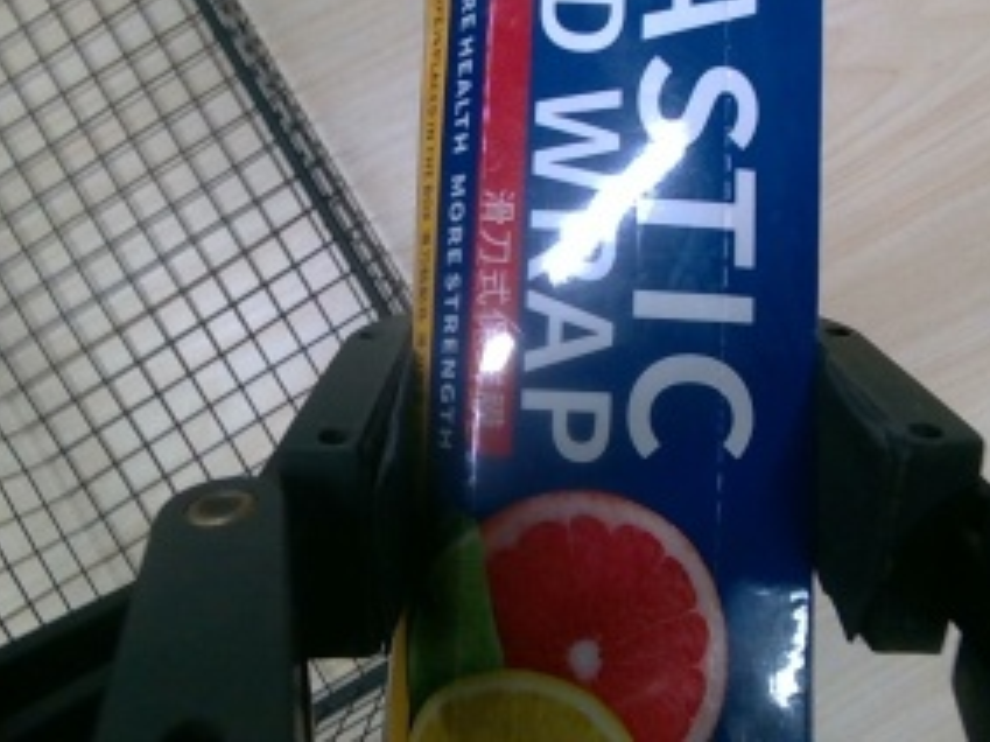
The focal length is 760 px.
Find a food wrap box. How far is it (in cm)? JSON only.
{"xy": [603, 624], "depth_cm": 8.1}
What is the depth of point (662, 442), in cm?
8.4
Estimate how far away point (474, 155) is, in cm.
8.8
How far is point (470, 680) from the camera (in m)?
0.08
